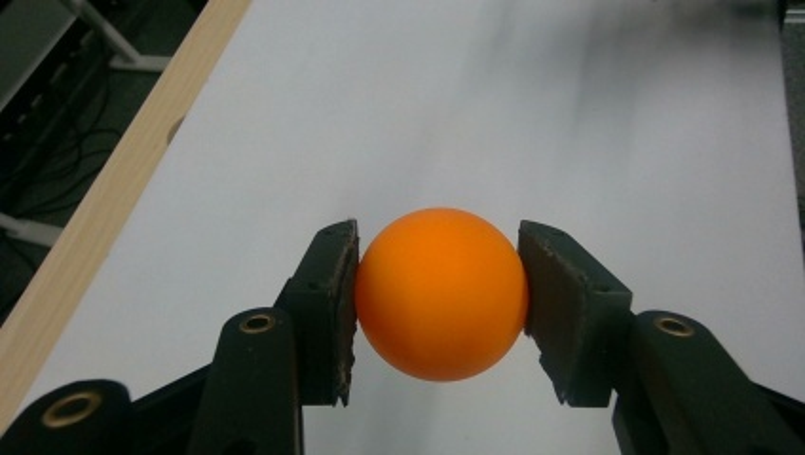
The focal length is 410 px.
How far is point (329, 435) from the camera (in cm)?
25.5
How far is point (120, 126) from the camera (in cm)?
145.3
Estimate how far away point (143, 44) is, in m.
1.654
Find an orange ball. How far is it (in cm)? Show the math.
Location: (439, 279)
Edges: (355, 294), (526, 294)
Span in pixels = 526 - 355 = 171 px
Real span: about 3.3 cm
Distance from the camera = focal length * real span / span in pixels = 410 * 3.3 / 171 = 7.9 cm
